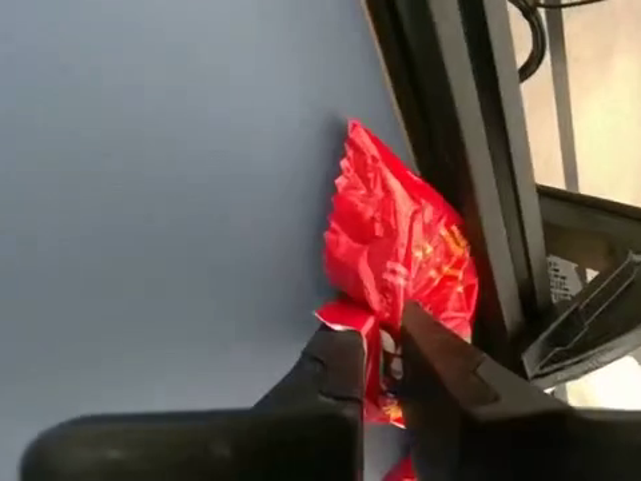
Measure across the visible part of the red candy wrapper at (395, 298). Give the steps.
Physical size ~ 5.4 cm
Opposite edges: (376, 421), (415, 176)
Apparent size = sqrt((415 - 376)**2 + (421 - 176)**2) = 248 px
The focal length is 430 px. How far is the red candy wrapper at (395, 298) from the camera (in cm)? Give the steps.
Depth = focal length * physical size / apparent size = 430 * 5.4 / 248 = 9.4 cm
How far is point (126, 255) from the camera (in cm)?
8.0
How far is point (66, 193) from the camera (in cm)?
7.2
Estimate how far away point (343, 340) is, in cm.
8.1
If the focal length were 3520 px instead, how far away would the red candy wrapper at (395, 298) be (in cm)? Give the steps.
Depth = focal length * physical size / apparent size = 3520 * 5.4 / 248 = 76.6 cm
